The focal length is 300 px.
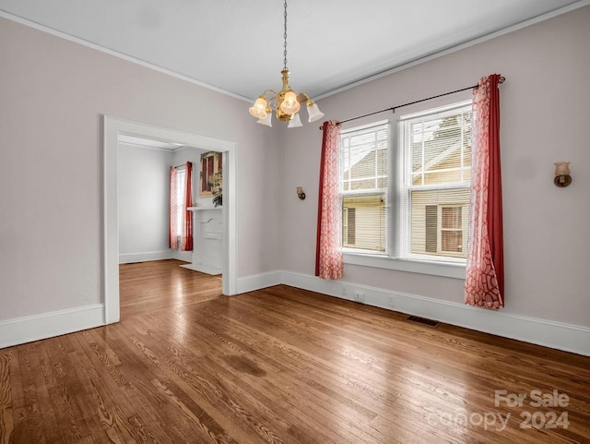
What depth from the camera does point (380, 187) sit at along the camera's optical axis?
3.92 metres

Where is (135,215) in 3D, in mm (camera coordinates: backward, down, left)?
(-7656, -166, 4098)

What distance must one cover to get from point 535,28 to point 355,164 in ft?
7.31

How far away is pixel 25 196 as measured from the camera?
9.27 ft

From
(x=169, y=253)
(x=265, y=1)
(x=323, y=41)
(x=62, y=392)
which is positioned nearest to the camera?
(x=62, y=392)

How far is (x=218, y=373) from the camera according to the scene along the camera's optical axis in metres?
2.25

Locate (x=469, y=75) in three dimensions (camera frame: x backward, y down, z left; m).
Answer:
(-3.16, -1.56, -1.86)

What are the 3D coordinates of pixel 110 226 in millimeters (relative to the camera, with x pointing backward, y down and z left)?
(-3318, 51, 2064)

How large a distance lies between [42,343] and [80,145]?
6.49ft

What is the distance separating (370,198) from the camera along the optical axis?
4.05 meters

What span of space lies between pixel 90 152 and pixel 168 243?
542 cm

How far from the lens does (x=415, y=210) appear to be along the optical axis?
12.0 feet

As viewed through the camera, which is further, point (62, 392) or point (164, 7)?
point (164, 7)

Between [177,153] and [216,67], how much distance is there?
195 inches

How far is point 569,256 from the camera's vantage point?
104 inches

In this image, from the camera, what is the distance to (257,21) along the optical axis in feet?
9.33

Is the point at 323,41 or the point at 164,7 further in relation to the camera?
the point at 323,41

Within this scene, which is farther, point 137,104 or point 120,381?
point 137,104

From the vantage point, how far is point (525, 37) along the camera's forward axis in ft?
9.32

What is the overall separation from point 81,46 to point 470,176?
4.32 meters

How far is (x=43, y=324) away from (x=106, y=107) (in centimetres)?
232

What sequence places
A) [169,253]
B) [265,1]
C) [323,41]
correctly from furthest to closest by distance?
[169,253] → [323,41] → [265,1]

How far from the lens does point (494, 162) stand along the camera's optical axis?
9.50 feet
